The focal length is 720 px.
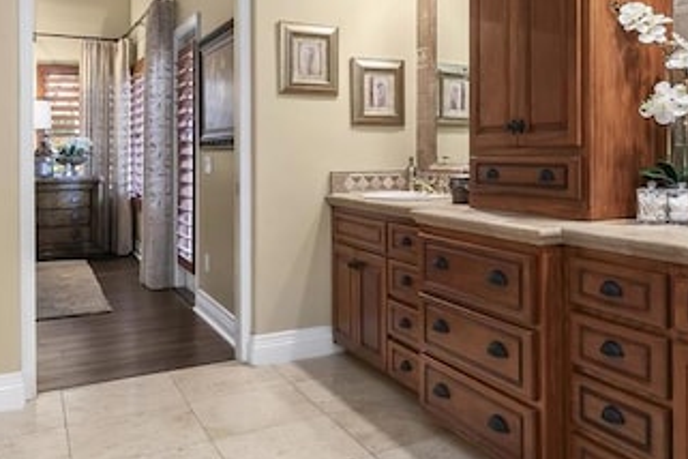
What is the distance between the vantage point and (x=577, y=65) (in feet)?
7.47

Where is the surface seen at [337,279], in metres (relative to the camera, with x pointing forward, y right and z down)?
(3.95, -0.02, 0.26)

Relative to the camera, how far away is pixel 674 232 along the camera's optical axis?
195 cm

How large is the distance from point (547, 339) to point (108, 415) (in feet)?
6.65

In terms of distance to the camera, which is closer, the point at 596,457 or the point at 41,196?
the point at 596,457

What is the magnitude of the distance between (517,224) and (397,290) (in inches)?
42.3

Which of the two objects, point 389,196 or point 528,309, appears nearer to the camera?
point 528,309

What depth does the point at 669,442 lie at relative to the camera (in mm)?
1829

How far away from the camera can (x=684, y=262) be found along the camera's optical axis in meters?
1.71

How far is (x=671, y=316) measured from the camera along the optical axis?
1.78 metres

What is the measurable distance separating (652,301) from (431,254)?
3.48 feet

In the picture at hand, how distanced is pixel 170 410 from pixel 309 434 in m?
0.71

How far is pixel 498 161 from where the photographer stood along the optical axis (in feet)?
9.03

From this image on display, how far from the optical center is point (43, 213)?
7868 millimetres

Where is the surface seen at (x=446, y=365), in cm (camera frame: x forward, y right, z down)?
(275, 40, 51)

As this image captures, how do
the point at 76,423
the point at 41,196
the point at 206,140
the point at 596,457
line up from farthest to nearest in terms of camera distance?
the point at 41,196 → the point at 206,140 → the point at 76,423 → the point at 596,457

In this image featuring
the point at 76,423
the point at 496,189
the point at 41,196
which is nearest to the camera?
the point at 496,189

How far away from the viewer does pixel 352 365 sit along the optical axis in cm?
384

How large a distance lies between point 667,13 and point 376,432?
1.95 metres

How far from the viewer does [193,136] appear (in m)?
5.55

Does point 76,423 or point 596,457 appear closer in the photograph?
point 596,457

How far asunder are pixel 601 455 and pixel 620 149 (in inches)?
38.5

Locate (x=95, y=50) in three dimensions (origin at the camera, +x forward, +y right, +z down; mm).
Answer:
(8674, -2801, -2082)
